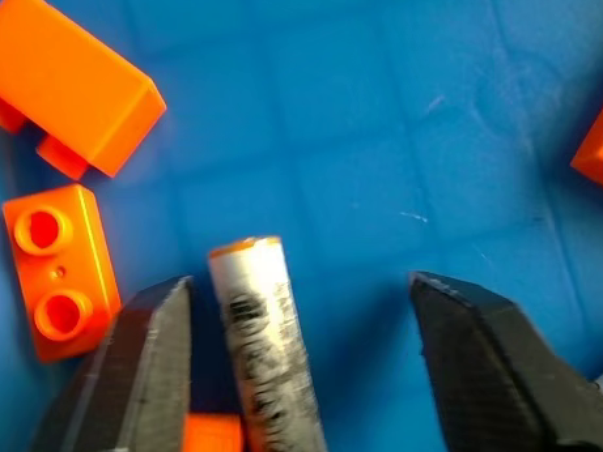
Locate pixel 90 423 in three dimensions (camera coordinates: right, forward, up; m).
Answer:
(-0.027, 0.062, -0.025)

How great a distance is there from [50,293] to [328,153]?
0.062 metres

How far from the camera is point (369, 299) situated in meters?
0.109

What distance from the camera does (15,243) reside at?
0.093 metres

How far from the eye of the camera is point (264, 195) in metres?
0.109

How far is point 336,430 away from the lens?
0.106 meters

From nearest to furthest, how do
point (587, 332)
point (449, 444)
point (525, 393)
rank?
point (525, 393) < point (449, 444) < point (587, 332)

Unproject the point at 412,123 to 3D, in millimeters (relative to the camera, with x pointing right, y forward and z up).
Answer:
(23, 113, 22)

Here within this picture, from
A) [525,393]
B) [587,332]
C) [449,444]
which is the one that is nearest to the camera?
[525,393]

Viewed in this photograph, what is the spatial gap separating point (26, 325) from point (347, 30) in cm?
8.9

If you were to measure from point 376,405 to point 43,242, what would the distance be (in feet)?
0.243

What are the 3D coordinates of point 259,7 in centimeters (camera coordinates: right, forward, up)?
(-0.9, 11.2, 4.7)

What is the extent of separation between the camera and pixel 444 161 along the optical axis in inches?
4.45

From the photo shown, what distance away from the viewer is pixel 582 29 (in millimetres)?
117

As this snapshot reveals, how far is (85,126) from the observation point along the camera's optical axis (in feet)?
0.295

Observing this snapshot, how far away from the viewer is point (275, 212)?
109 millimetres

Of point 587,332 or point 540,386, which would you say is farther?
point 587,332

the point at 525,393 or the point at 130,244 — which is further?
the point at 130,244

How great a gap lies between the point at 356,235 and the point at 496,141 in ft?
0.118

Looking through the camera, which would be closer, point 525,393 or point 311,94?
point 525,393

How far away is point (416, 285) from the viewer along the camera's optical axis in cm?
10.6

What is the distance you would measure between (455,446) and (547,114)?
7.2 centimetres
